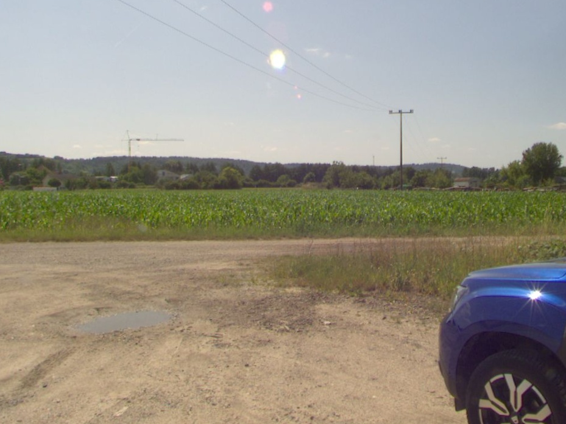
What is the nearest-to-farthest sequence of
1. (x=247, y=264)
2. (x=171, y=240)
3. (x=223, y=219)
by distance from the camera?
(x=247, y=264) < (x=171, y=240) < (x=223, y=219)

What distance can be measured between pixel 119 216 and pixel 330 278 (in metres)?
14.2

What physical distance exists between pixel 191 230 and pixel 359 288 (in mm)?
9322

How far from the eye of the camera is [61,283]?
969 centimetres

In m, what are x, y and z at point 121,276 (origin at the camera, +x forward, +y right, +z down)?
(10.46, -2.73, 1.05)

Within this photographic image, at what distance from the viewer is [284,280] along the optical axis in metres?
9.77

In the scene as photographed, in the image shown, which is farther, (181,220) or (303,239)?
(181,220)

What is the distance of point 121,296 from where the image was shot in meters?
8.68

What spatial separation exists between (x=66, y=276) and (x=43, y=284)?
78 centimetres

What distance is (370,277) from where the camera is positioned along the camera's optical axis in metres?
8.69

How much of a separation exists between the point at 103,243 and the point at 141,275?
17.9 feet

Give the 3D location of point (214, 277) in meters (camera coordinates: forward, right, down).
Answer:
(10.12, -1.13, 1.05)

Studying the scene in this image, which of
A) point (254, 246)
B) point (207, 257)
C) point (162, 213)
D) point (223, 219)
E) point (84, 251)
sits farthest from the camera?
point (162, 213)

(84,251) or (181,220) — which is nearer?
(84,251)

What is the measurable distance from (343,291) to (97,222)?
13115 millimetres

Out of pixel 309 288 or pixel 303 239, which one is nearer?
pixel 309 288

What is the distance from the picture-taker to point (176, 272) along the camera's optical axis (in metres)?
10.8

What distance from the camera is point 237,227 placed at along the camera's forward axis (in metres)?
18.2

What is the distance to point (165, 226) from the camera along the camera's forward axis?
18.3 meters

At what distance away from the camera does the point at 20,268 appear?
37.4 feet

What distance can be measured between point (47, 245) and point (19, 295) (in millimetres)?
6745

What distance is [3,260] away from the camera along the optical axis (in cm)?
1266

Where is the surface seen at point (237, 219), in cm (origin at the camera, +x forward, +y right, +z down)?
(1872, -137, 22)
